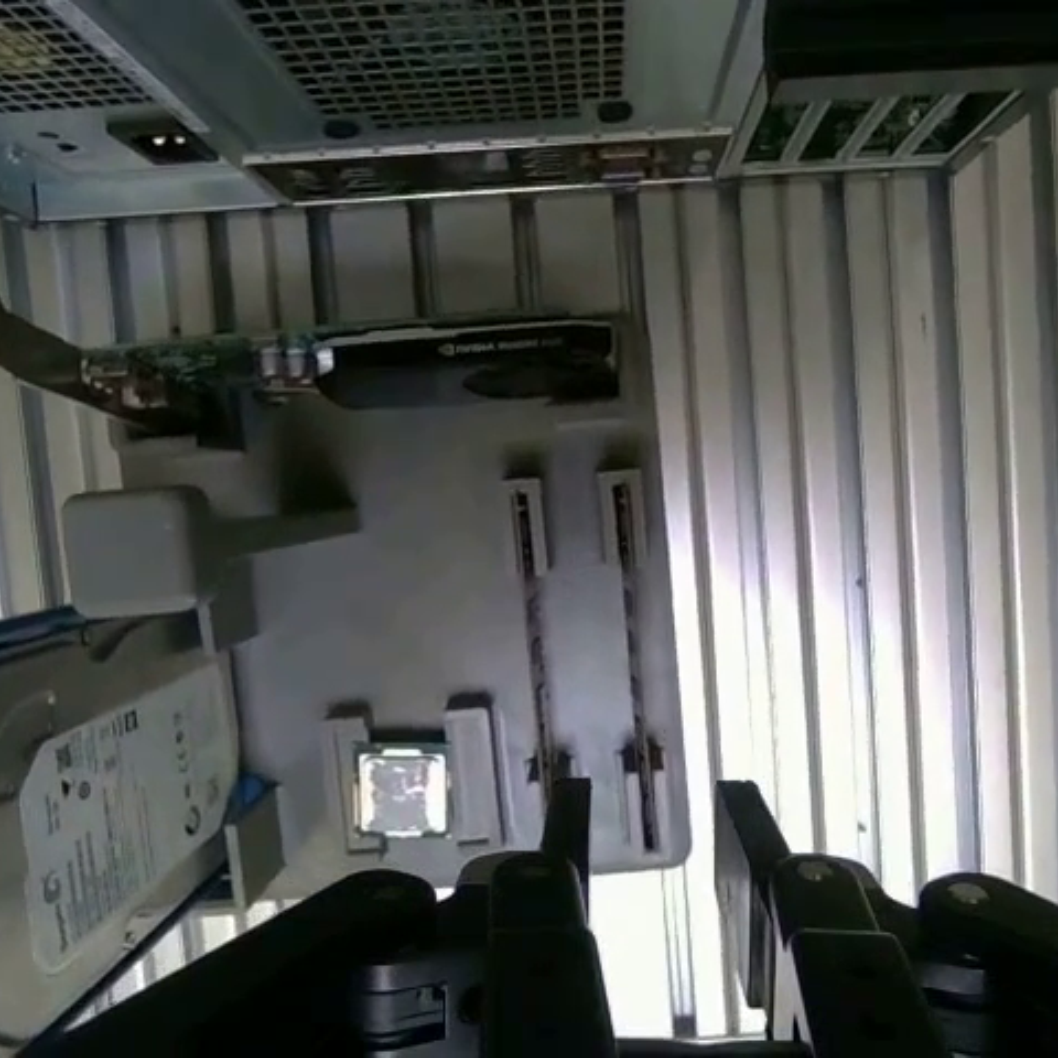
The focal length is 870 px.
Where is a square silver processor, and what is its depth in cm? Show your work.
Location: (400, 792)
Edge pixels: (355, 791), (446, 791)
Apparent span = 446 - 355 = 91 px
True span: about 3.4 cm
Depth = focal length * true span / apparent span = 870 * 3.4 / 91 = 32.5 cm
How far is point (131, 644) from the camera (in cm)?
27.1
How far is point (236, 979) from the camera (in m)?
0.090
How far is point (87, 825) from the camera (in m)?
0.242
